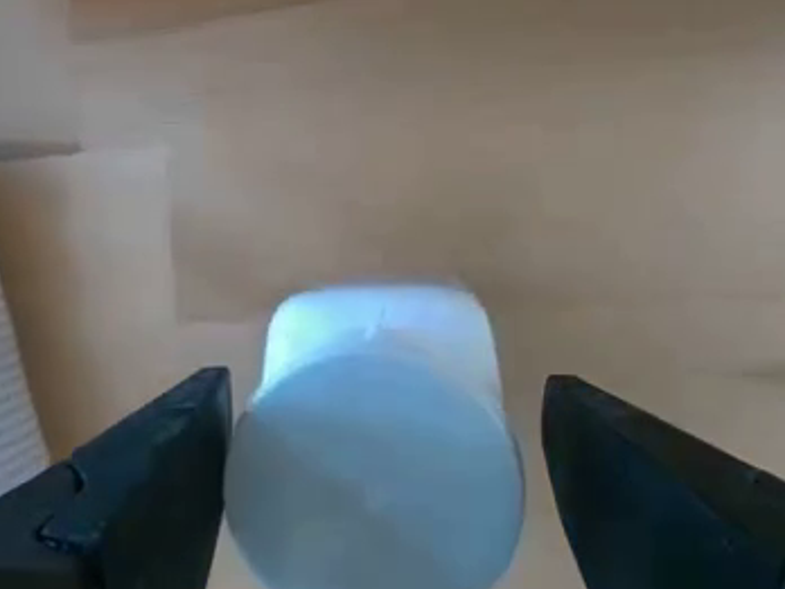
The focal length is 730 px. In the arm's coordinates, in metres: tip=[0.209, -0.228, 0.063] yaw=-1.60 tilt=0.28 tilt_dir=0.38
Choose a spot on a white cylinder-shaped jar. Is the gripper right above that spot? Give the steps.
White cylinder-shaped jar: pixel (373, 468)
Where the gripper would land: (397, 409)
Gap right in the picture ≈ -0.002 m
Gap up in the picture ≈ -0.003 m
Picture right, in the arm's axes = (cos(yaw), sin(yaw)) = (cos(-1.60), sin(-1.60)) = (-0.029, -1.000)
Picture up, in the arm's axes = (-sin(yaw), cos(yaw)) = (1.000, -0.029)
Move = gap right × picture right + gap up × picture up = -0.002 × (-0.029, -1.000) + (-0.003) × (1.000, -0.029) = (-0.003, 0.002) m
Target = tip + move = (0.209, -0.228) + (-0.003, 0.002) = (0.206, -0.226) m
Distance to move = √((-0.003)² + 0.002²) = 0.004 m
Lined up (within 0.02 m)? 0.004 < 0.02, so yes
